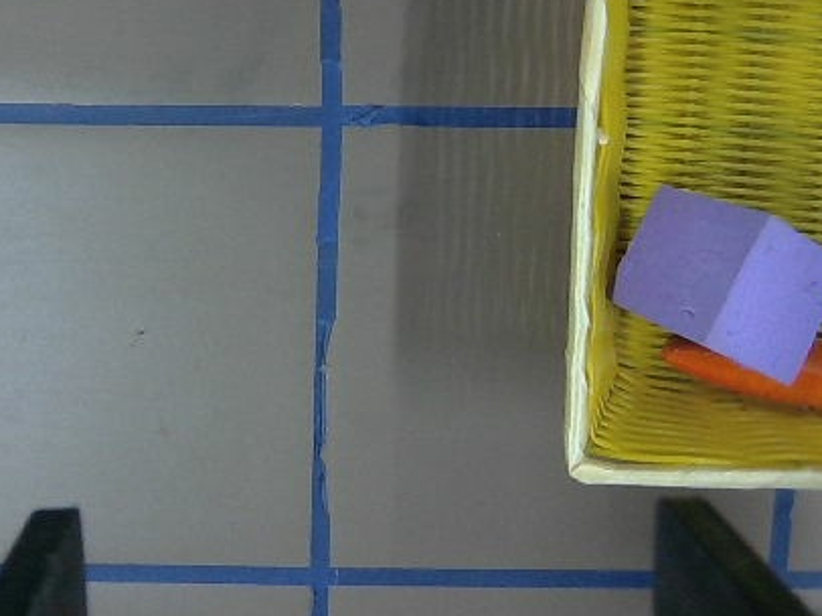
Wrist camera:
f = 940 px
how far ahead along the gripper direction is the yellow woven basket located at column 760, row 61
Options: 23.3 inches | 11.6 inches

11.6 inches

Could you tell me the side and height adjustment to line the gripper up with the yellow woven basket located at column 760, row 61?
Options: left 8.1 inches / up 3.4 inches | right 8.1 inches / up 3.4 inches | left 8.1 inches / down 3.4 inches | right 8.1 inches / down 3.4 inches

right 8.1 inches / up 3.4 inches

